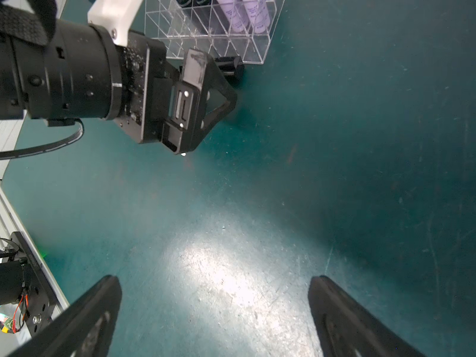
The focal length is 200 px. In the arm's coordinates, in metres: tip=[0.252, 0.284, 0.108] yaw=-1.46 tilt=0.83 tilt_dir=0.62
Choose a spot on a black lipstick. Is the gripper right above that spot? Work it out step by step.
Black lipstick: at (231, 67)
Spot straight below the gripper: (262, 259)
Error right in the image: about -0.018 m
Error up in the image: about 0.176 m
Image right, in the arm's axes = (cos(yaw), sin(yaw)) = (cos(-1.46), sin(-1.46)) = (0.111, -0.994)
Image up, in the arm's axes = (-sin(yaw), cos(yaw)) = (0.994, 0.111)
Move = error right * image right + error up * image up = -0.018 * (0.111, -0.994) + 0.176 * (0.994, 0.111) = (0.173, 0.037) m
Goal = tip + move = (0.252, 0.284) + (0.173, 0.037) = (0.425, 0.321) m
Distance to move = sqrt(0.173^2 + 0.037^2) = 0.177 m
Lined up (within 0.02 m)? 0.177 >= 0.02, so no
